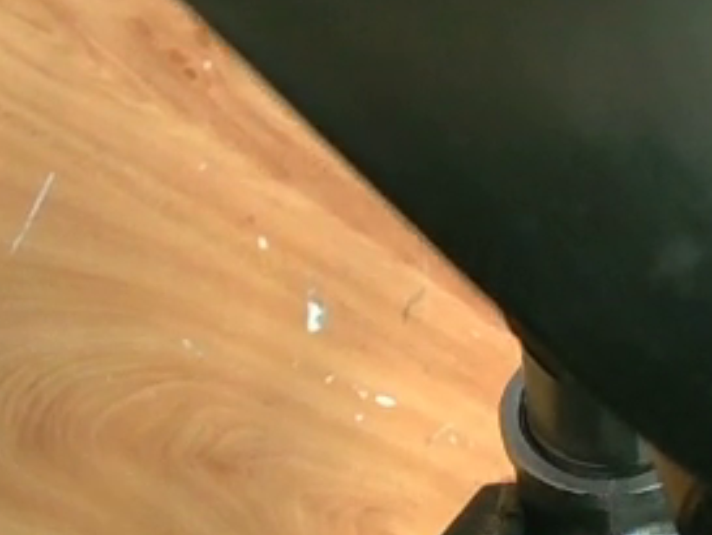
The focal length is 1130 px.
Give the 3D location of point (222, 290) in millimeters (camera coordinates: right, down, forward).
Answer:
(-35, 7, 333)

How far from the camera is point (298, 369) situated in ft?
1.16

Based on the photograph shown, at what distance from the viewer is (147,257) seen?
31.6 cm

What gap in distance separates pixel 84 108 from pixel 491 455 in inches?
7.63

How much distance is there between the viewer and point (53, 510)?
292mm

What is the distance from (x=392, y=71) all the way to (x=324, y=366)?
0.987 ft

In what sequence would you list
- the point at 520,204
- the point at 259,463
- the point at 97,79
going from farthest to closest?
the point at 259,463 > the point at 97,79 > the point at 520,204

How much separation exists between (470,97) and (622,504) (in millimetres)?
72

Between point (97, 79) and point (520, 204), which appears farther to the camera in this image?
point (97, 79)

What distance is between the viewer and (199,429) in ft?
1.06

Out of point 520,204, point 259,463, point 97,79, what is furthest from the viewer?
point 259,463

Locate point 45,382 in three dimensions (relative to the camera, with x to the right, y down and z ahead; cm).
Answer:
(-7.2, 2.9, 29.3)

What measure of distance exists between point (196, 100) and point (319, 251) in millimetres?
59

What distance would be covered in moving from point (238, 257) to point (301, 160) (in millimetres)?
40

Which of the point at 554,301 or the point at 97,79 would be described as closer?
the point at 554,301

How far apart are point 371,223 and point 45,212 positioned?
0.11 metres

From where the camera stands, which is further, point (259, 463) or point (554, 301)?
point (259, 463)

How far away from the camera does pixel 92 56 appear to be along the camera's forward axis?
309 mm

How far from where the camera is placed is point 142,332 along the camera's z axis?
31.3cm

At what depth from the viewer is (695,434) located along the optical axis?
0.07 meters

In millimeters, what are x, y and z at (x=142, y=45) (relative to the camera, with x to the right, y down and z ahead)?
(-53, -56, 320)

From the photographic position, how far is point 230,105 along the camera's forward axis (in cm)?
34.0

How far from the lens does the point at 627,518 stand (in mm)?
122
